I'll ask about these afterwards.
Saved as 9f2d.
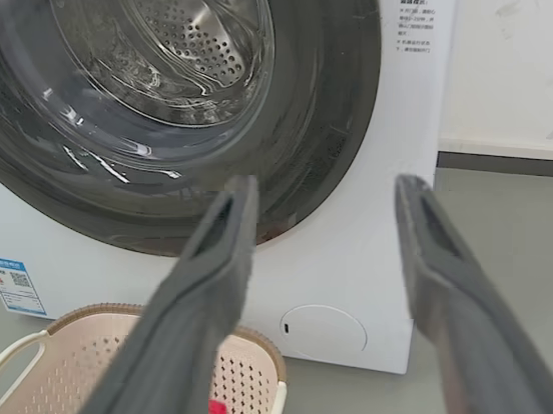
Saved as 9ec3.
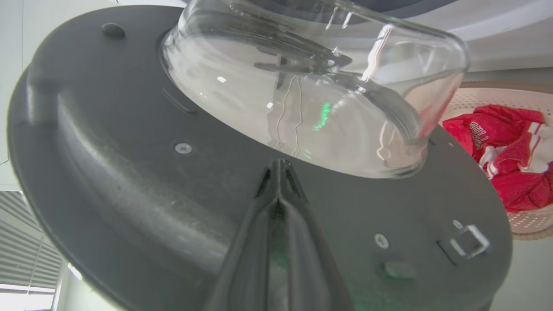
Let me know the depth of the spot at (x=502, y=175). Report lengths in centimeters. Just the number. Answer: 37.9
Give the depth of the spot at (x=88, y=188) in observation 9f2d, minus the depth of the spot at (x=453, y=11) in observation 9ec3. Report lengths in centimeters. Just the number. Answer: 30.9
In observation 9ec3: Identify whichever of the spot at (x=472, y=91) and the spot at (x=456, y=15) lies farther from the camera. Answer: spot at (x=472, y=91)
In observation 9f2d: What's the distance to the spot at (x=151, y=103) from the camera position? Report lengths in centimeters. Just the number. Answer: 57.8
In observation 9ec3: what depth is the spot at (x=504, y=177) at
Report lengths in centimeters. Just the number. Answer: 37.9
